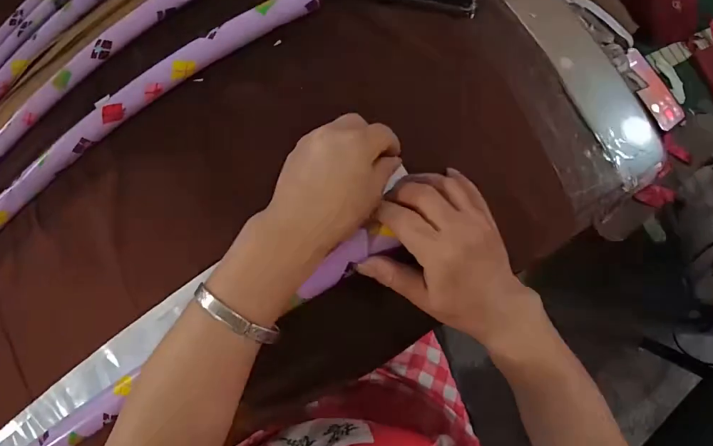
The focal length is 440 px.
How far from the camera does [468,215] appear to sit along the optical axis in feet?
1.028

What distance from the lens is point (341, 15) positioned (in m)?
0.402

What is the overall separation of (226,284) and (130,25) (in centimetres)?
32.3

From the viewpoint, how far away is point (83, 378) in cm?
34.7

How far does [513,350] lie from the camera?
304 mm

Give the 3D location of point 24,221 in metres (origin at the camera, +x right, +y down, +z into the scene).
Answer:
(-0.370, -0.023, 0.389)

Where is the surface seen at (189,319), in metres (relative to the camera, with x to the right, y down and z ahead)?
(-0.106, 0.058, 0.259)

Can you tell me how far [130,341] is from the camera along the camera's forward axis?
35.6 cm

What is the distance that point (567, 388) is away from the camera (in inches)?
11.75

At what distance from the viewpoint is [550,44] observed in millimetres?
382

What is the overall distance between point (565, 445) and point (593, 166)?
9.73 inches

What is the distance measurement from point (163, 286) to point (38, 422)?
0.713ft

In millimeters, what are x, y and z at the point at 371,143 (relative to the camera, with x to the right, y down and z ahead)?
(11, -59, 318)

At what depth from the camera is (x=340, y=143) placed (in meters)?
0.302

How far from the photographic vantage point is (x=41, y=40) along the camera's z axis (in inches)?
15.46
